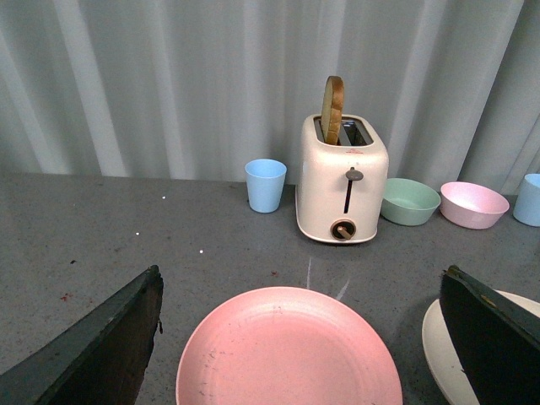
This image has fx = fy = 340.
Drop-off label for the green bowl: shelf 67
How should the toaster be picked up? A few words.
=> Grip its sides, keep upright
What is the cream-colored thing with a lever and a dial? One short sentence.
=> It is a toaster.
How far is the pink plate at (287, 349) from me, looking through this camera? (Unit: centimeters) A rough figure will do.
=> 40
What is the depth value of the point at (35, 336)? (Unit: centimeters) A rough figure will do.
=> 40
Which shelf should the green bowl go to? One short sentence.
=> The green bowl should go to shelf 67.
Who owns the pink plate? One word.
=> Unknown
